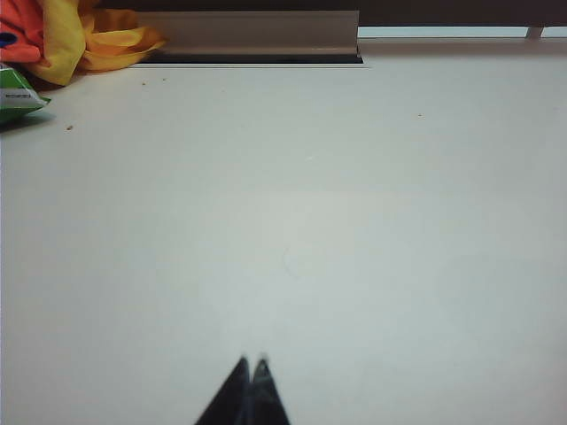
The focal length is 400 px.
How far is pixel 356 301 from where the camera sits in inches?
10.13

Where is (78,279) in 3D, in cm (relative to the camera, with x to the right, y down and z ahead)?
(-14.6, 4.5, 27.7)

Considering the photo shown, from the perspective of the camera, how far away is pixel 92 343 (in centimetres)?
23.7

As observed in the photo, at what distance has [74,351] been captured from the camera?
232 millimetres

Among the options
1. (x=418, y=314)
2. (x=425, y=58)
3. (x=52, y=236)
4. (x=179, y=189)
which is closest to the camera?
(x=418, y=314)

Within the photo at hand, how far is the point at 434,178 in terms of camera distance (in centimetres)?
36.7

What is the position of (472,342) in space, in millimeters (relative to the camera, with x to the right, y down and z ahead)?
(105, 74, 233)

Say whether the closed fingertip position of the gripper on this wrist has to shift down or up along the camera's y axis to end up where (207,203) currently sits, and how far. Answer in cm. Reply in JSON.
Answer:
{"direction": "up", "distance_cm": 4.7}

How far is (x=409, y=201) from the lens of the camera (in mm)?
341

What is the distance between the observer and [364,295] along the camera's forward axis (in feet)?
0.857

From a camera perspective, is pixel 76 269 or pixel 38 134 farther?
pixel 38 134

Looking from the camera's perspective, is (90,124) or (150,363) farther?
(90,124)

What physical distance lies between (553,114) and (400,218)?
286mm

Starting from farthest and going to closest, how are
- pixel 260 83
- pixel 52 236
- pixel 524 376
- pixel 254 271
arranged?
pixel 260 83
pixel 52 236
pixel 254 271
pixel 524 376

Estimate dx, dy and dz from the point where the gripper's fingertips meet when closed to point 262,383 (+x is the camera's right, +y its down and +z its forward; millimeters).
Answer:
(3, -2, -9)

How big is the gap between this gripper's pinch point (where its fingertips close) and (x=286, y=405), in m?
0.126

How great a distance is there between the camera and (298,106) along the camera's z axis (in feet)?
1.639

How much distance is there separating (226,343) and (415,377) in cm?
10.7

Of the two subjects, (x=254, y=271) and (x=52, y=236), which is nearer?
(x=254, y=271)

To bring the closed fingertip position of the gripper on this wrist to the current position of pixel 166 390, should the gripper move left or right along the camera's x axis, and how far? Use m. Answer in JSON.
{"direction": "left", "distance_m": 0.056}

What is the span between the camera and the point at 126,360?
22.8 centimetres

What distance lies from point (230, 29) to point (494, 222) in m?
0.546

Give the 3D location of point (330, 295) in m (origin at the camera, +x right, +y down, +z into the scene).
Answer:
(0.026, 0.053, 0.262)

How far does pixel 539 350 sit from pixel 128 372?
23.0 cm

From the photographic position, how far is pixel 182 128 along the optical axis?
17.91 inches

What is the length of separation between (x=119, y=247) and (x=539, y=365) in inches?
11.11

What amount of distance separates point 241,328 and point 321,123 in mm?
287
